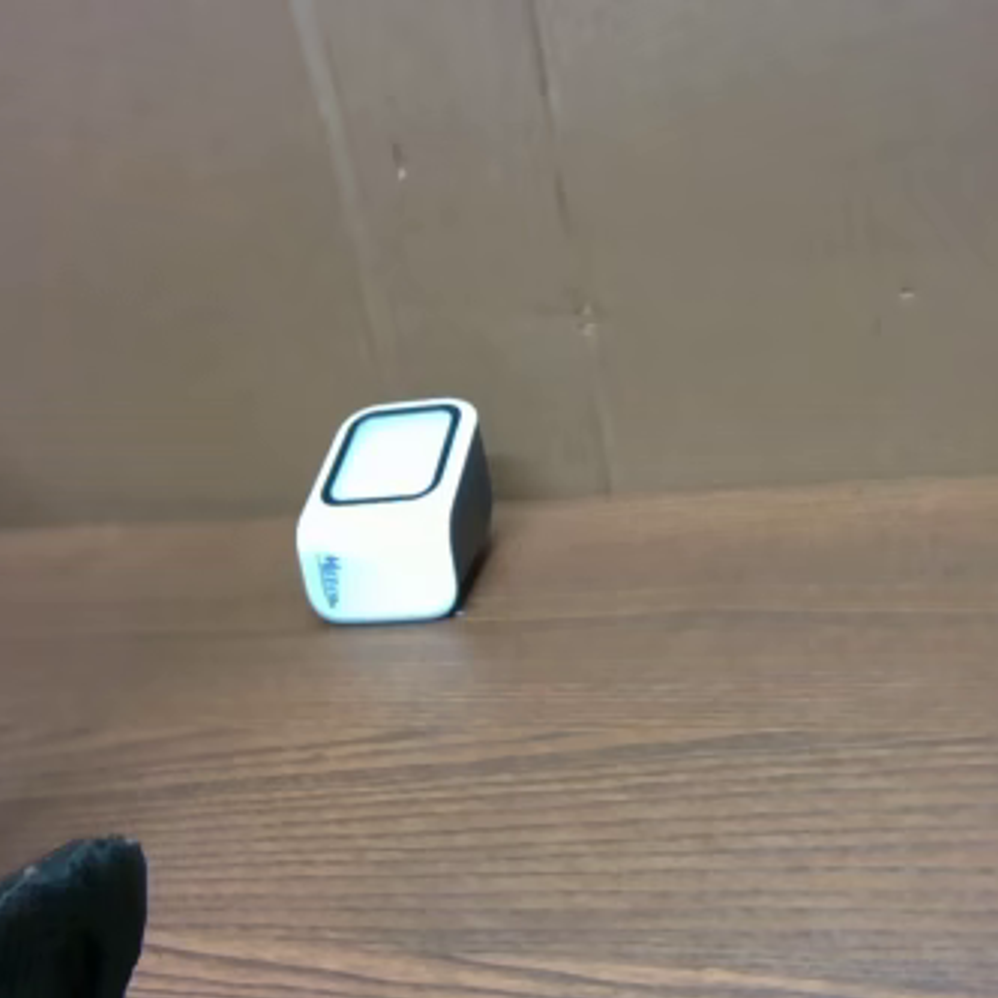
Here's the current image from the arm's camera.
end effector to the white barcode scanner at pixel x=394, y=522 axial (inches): 15.7
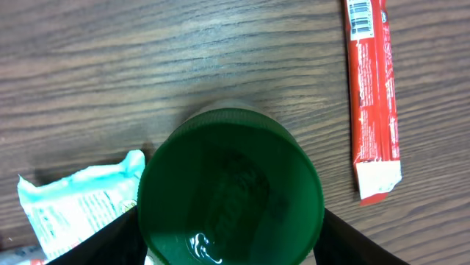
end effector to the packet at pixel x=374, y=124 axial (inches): 3.0
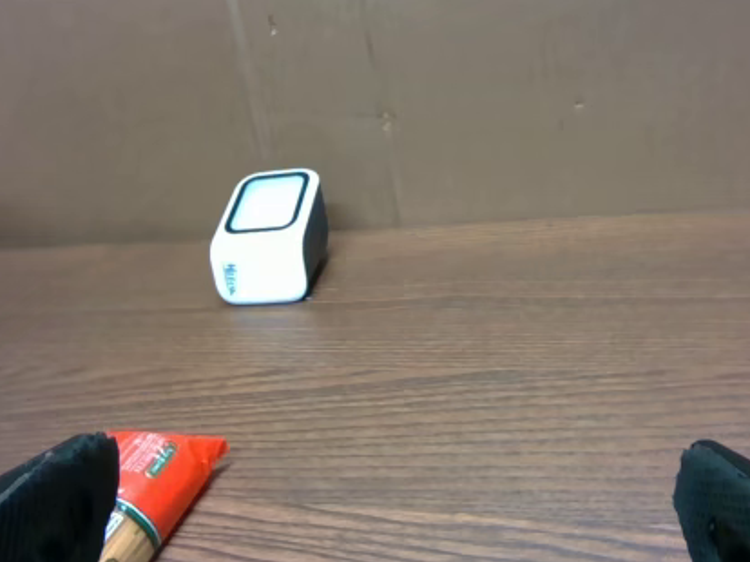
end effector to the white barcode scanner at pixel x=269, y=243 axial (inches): 15.7
